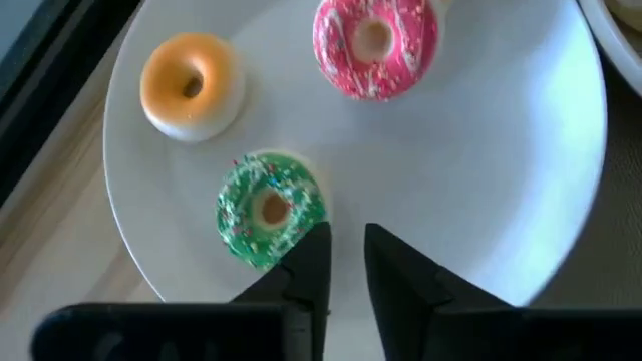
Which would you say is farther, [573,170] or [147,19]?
[147,19]

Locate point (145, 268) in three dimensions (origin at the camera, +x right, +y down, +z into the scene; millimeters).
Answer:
(-73, 34, 132)

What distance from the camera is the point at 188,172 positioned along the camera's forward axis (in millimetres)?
149

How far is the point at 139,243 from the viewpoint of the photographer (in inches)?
5.31

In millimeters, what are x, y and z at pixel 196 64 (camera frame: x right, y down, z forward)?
(-55, -52, 139)

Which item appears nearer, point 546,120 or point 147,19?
point 546,120

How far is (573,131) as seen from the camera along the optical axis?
11.6cm

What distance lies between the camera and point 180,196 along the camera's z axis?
146mm

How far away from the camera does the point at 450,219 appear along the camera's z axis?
0.134 m

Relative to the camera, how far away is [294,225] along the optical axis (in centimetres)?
12.5

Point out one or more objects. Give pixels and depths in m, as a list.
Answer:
- small white plate (502, 181): 0.131 m

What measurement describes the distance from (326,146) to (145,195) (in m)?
0.082

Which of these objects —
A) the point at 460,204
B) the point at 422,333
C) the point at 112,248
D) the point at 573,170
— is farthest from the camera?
the point at 112,248

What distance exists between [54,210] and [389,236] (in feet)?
0.594

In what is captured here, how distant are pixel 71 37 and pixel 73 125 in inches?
1.78

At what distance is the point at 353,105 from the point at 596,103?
8.9 cm

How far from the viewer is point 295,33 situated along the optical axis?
0.155 meters

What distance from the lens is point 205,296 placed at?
131 millimetres
